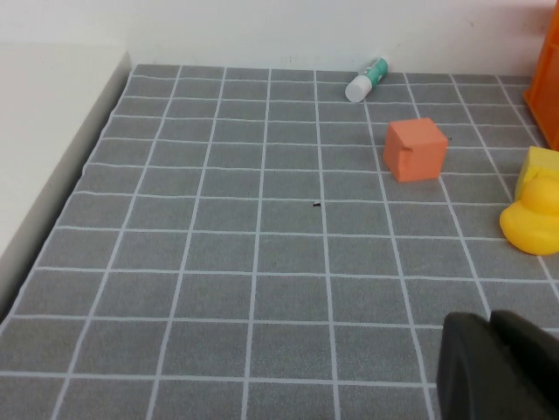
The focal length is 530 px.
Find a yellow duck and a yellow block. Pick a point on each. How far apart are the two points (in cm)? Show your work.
Yellow duck: at (528, 222), depth ≈ 37.8 cm
Yellow block: at (542, 161), depth ≈ 40.5 cm
Difference across the image ≈ 5.2 cm
Depth difference = 40.5 − 37.8 = 2.7 cm
Straight-line distance = √(difference across the image² + depth difference²) = √(5.2² + 2.7²) = 5.9 cm
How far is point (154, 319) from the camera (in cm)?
33.5
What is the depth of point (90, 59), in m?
0.605
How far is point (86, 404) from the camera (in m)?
0.291
